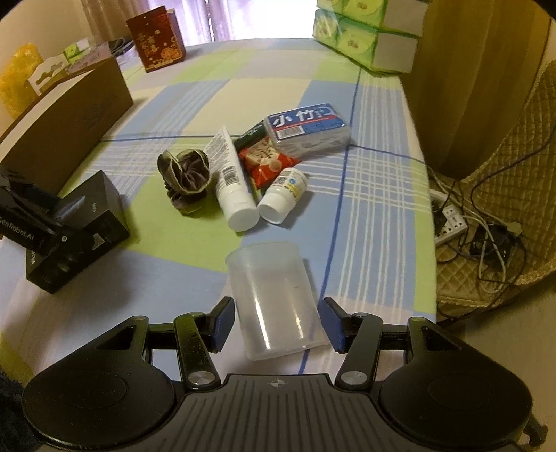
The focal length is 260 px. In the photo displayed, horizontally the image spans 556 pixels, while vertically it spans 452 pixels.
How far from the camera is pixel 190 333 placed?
0.080m

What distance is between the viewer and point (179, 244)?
23.0cm

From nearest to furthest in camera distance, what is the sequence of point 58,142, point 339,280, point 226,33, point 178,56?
point 339,280
point 58,142
point 178,56
point 226,33

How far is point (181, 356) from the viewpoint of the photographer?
0.219 ft

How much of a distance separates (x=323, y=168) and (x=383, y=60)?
0.289 m

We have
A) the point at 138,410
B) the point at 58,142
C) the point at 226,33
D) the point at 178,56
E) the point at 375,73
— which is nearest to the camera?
the point at 138,410

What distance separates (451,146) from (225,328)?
2.760 ft

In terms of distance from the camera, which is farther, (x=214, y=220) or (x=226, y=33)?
(x=226, y=33)

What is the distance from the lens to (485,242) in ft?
1.582

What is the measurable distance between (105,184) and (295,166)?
0.674 ft

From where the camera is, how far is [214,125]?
327 mm

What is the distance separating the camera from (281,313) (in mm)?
142

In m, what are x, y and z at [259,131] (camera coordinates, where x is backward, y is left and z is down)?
(-0.293, 0.016, -0.129)

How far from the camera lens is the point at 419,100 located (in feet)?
1.869

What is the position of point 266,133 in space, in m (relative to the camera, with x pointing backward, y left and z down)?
(-0.272, 0.007, -0.118)

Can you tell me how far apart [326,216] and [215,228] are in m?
0.101

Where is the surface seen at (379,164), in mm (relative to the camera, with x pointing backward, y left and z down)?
(-257, -116, -80)

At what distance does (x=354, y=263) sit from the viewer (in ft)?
0.662

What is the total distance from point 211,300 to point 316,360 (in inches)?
3.67

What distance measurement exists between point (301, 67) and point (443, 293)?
21.91 inches

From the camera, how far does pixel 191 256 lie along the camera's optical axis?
0.730 feet

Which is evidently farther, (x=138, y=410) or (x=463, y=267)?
(x=463, y=267)

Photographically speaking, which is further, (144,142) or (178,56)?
(178,56)
